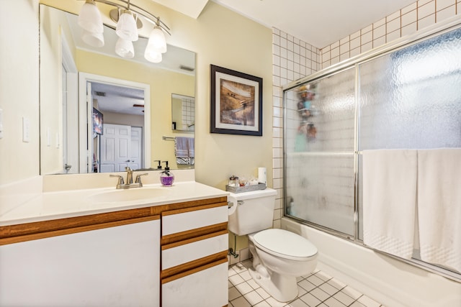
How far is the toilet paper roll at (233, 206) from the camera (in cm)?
135.4
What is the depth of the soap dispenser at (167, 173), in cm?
134.0
